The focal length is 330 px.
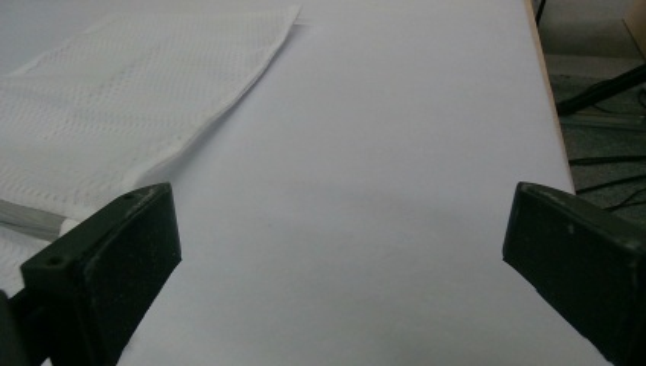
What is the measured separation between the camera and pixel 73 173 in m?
0.23

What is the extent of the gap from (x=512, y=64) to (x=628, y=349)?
0.800 feet

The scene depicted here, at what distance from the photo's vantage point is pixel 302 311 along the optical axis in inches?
5.72

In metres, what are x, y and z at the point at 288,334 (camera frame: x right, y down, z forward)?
(-0.014, 0.064, 0.139)

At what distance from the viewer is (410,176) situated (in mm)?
190

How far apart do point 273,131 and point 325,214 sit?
0.279 feet

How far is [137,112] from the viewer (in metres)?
0.27

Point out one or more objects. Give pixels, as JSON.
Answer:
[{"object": "mesh", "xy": [130, 99]}]

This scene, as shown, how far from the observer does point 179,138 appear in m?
0.24

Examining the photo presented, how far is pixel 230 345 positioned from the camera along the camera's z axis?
140 mm

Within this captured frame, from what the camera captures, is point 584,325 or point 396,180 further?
point 396,180

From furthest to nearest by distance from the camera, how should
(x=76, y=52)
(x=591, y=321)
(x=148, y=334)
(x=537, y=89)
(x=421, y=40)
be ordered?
(x=76, y=52) > (x=421, y=40) > (x=537, y=89) > (x=148, y=334) > (x=591, y=321)

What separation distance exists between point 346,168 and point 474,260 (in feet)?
0.28

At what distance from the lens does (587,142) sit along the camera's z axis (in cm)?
120.7

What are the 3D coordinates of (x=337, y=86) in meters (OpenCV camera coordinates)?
(0.012, -0.077, 0.265)

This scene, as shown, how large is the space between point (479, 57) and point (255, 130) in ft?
0.61

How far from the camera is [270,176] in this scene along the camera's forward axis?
0.21 metres

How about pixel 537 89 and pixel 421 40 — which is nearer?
pixel 537 89
